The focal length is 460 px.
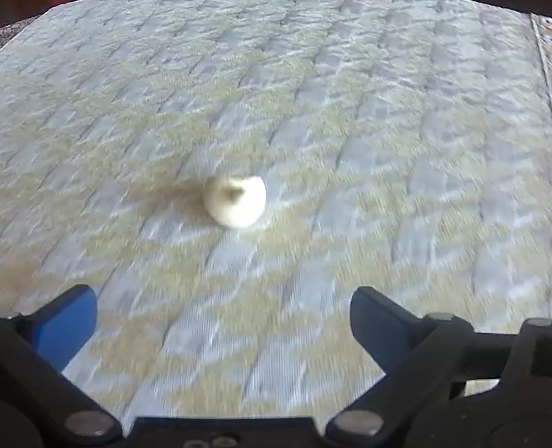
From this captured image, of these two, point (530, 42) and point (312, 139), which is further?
point (530, 42)

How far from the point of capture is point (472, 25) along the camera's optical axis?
35.1 centimetres

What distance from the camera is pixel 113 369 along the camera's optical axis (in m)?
0.19

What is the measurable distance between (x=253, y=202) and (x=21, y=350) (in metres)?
0.16

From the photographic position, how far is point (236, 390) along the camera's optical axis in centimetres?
18.5

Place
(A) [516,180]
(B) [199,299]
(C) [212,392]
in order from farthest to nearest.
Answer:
(A) [516,180], (B) [199,299], (C) [212,392]

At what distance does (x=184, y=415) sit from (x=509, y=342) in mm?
140

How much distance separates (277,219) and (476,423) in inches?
7.36

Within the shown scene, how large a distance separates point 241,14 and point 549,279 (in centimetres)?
32.7

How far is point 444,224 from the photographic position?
230 millimetres

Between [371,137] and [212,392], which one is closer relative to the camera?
[212,392]

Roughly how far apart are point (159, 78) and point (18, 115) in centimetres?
12.0

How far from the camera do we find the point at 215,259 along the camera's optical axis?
22.6 centimetres

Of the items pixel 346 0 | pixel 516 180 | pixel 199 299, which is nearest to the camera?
pixel 199 299

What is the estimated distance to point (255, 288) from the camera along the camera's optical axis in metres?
0.21

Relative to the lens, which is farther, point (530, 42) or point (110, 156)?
point (530, 42)

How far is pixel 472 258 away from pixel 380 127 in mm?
103

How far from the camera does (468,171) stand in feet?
0.82

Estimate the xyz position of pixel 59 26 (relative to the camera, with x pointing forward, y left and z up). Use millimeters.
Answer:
(404, 221, 203)

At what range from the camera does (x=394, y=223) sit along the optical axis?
0.23 meters

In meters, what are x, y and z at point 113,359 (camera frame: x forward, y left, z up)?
(0.195, 0.073, -0.063)

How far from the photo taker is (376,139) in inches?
10.65

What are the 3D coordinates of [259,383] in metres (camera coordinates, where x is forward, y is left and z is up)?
(0.187, 0.006, -0.068)
